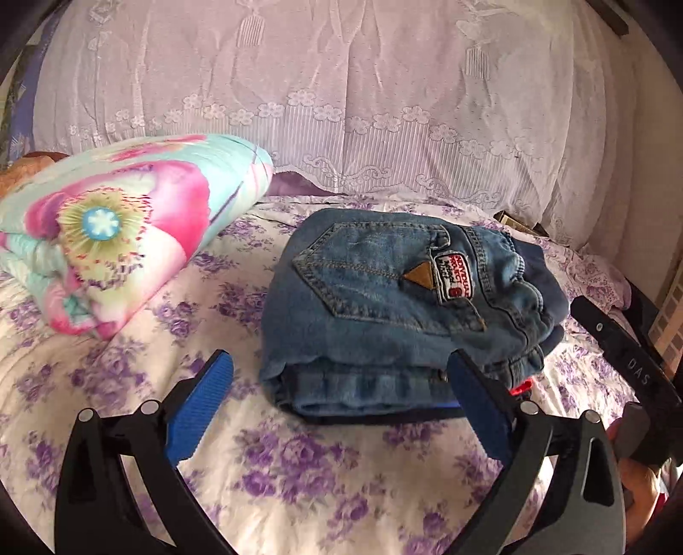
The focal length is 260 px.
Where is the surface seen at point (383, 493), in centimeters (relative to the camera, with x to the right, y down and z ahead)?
(2.9, 13.9, 12.8)

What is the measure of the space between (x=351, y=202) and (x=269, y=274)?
0.225 m

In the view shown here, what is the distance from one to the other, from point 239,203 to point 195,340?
0.751 feet

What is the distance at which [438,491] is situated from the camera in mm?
130

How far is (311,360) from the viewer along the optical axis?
0.129 meters

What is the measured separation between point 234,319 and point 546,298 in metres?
0.273

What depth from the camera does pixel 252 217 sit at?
1.316 ft

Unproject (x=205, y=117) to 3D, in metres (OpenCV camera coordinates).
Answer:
(-0.270, -0.327, 0.404)

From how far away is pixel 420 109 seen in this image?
39.3 cm

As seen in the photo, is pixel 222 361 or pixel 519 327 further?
pixel 519 327

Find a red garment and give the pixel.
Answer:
[523, 387]

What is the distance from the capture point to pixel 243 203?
365mm

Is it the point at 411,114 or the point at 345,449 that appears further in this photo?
the point at 411,114

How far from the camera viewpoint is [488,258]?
19.1 cm

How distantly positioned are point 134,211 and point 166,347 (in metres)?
0.117

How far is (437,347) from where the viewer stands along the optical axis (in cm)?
13.5

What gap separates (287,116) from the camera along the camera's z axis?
421 mm

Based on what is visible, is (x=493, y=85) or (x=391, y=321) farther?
(x=493, y=85)

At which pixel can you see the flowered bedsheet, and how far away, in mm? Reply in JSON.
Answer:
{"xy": [299, 483], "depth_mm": 127}
